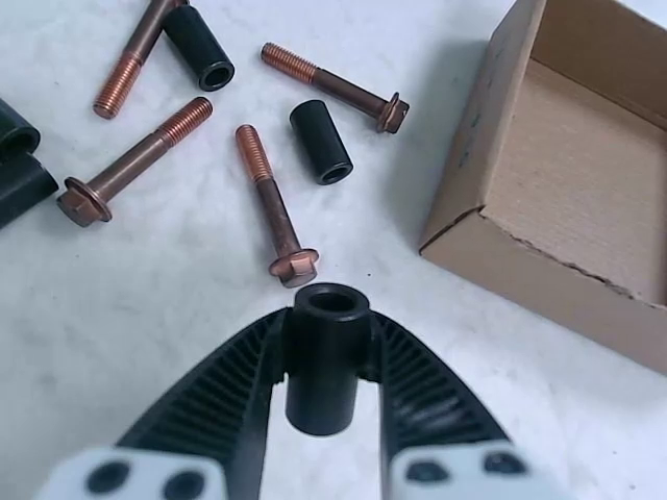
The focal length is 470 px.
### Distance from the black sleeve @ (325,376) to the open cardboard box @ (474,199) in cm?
8.7 cm

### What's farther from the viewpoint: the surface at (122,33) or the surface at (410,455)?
the surface at (122,33)

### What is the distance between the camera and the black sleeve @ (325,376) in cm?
12.0 cm

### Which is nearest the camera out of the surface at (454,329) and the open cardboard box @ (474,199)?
the open cardboard box @ (474,199)

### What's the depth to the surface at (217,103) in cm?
21.3 cm

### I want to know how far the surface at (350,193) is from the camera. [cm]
21.5 cm

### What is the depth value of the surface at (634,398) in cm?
21.7 cm

